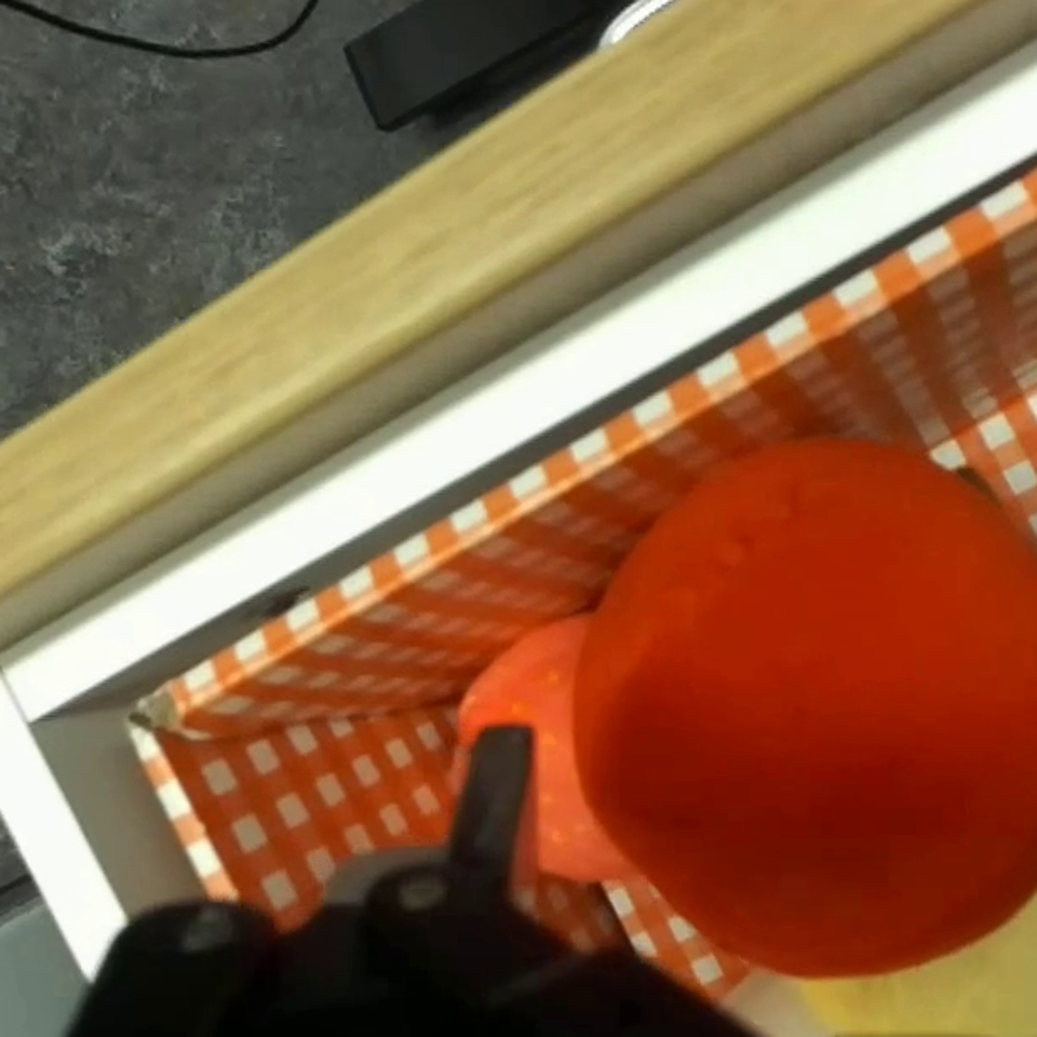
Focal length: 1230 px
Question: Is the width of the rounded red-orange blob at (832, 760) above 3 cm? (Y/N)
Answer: Y

